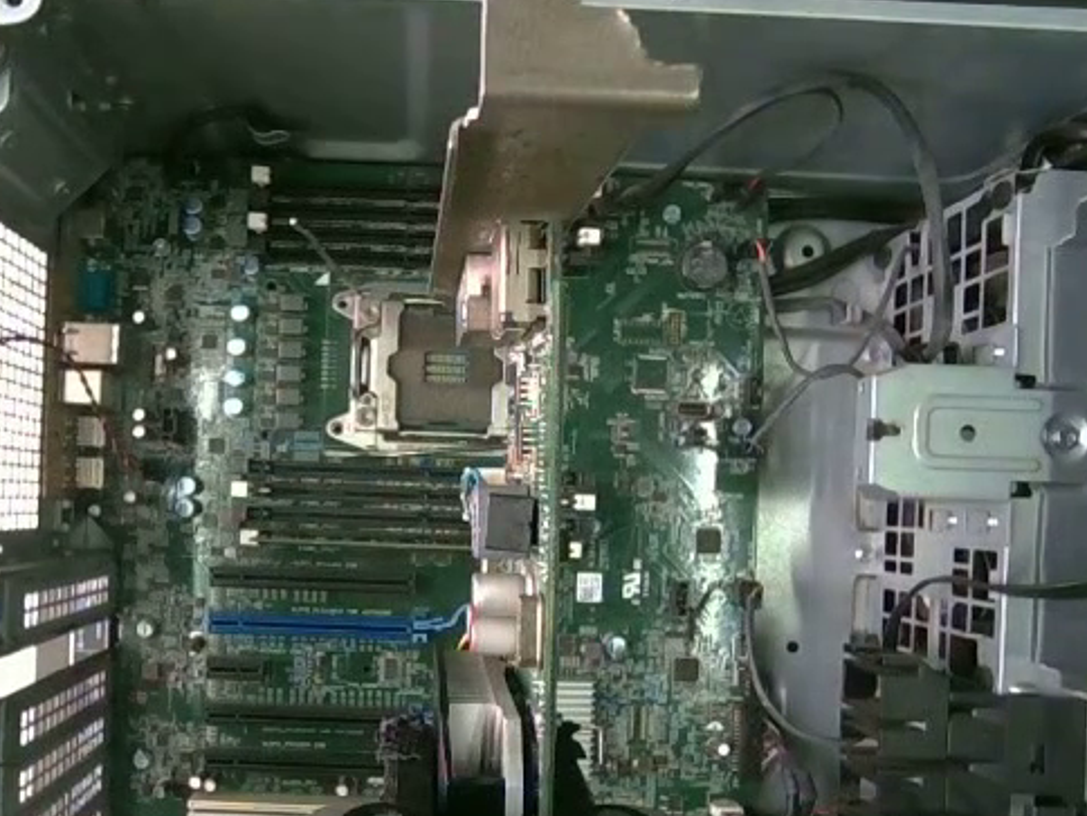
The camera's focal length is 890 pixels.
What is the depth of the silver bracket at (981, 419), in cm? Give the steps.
True size ~ 4.8 cm
Edges: (981, 367), (981, 500)
Size in pixels = 500 - 367 = 133 px
Depth = focal length * true size / size in pixels = 890 * 4.8 / 133 = 32.1 cm
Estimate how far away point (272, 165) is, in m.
0.39
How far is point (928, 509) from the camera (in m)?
0.37
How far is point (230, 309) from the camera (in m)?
0.39
